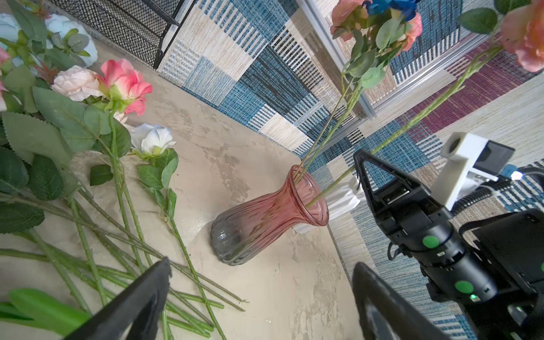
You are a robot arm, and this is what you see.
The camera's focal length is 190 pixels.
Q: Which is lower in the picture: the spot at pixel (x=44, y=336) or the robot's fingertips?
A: the spot at pixel (x=44, y=336)
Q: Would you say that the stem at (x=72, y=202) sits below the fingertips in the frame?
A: no
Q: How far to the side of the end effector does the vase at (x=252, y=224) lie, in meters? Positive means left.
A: 0.013
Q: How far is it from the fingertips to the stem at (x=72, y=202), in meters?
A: 0.282
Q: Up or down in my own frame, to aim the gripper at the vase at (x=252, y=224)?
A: down
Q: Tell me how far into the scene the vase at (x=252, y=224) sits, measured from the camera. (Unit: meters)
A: 0.333
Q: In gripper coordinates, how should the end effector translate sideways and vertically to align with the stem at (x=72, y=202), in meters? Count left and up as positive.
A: [0.238, -0.062]
